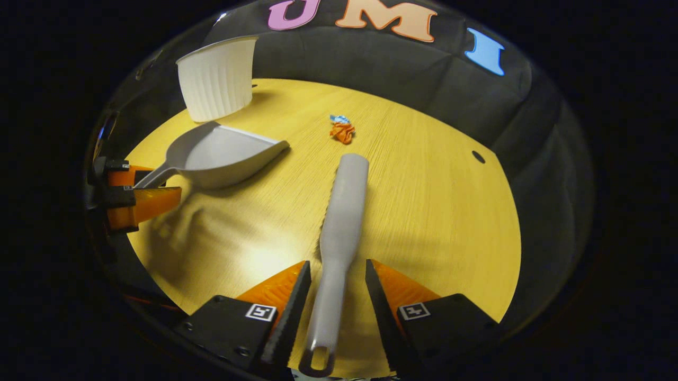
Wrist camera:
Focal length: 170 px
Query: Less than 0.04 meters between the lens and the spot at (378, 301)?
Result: no
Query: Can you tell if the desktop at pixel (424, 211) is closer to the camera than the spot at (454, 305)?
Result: no
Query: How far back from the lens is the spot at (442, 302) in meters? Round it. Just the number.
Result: 0.07
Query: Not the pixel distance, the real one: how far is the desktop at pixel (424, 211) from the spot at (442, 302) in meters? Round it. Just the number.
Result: 0.18
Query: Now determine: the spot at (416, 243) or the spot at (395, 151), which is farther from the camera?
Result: spot at (395, 151)
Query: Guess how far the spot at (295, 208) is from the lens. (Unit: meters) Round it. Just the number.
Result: 0.20
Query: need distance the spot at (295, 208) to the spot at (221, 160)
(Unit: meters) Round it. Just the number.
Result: 0.16
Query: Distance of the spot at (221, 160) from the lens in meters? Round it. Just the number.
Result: 0.23
